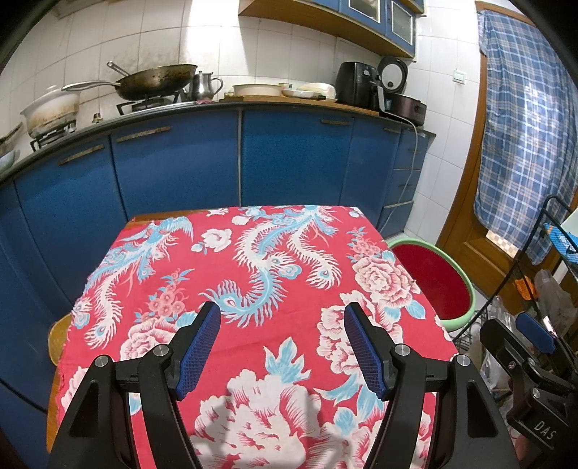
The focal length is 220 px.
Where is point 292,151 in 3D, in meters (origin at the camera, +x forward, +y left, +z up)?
(0.723, -0.028, 0.332)

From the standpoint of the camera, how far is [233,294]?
0.304 metres

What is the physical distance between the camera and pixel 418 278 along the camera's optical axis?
51.1 centimetres

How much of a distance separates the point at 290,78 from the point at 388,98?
573mm

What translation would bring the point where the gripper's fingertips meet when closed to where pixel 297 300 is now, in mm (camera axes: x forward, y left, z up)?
(170, -18, -38)

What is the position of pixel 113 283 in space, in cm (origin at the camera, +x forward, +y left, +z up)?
(29.2, 28.8, -6.1)

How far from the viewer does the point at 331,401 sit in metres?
0.189

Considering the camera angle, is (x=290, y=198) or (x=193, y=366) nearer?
(x=193, y=366)

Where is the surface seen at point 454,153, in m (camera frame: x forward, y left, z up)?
(0.995, -1.057, 0.585)

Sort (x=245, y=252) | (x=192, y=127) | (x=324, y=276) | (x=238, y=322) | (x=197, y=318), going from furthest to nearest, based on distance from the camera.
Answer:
(x=192, y=127) → (x=245, y=252) → (x=324, y=276) → (x=238, y=322) → (x=197, y=318)

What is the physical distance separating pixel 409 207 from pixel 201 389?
1588mm

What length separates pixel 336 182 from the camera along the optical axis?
0.909m

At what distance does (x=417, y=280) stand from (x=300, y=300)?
398 mm

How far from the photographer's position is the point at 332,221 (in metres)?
0.479

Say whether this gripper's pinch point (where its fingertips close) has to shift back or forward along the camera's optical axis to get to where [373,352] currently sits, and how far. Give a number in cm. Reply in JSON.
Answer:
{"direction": "back", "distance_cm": 5.5}

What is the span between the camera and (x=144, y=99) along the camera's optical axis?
536 millimetres

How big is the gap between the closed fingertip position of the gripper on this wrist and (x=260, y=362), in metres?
0.137

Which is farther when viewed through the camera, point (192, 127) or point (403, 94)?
point (403, 94)

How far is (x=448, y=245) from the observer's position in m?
1.214

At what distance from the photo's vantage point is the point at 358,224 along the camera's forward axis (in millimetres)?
476

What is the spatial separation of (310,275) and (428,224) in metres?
1.397

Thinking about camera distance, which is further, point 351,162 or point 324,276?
point 351,162

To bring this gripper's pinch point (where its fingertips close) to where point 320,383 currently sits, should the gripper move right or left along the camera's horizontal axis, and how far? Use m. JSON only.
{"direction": "right", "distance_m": 0.039}

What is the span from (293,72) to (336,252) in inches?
45.27

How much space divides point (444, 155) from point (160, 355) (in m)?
1.587

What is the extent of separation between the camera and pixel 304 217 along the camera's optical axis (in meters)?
0.488

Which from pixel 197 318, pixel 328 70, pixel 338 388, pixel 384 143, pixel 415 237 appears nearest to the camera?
pixel 197 318
